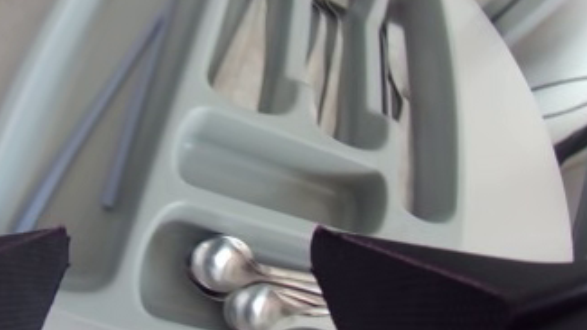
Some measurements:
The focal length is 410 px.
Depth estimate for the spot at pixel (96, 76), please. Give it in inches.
Maybe 9.1 in.

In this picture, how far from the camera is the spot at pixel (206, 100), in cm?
20.7 cm.

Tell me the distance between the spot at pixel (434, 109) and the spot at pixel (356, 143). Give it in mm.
Straight line: 84 mm.

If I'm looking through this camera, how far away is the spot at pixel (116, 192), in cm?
It's 21.0 cm away.

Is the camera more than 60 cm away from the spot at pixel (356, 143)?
No.

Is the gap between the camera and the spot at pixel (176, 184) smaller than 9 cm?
No.

